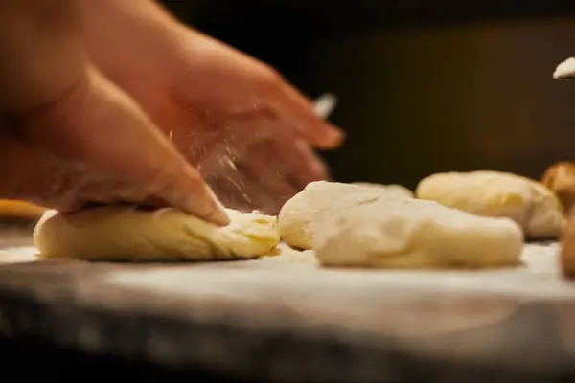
Which object lies further away from the lens, the spot at x=472, y=237 or the spot at x=288, y=242? spot at x=288, y=242
what is distance of the dough at x=152, y=236 to the camera
(Unit: cm) Number only. 63.2
From the dough at x=152, y=236, how far is the spot at x=288, y=242 (cm)? Number only. 8.7
How far does the spot at x=98, y=197 lie from the point of view of this shot (cm)? Number only. 65.7
distance camera the spot at x=329, y=251
(Unit: cm) Number only. 57.5
The spot at x=98, y=197 and the spot at x=329, y=251: distance (cm)? Number only. 15.4
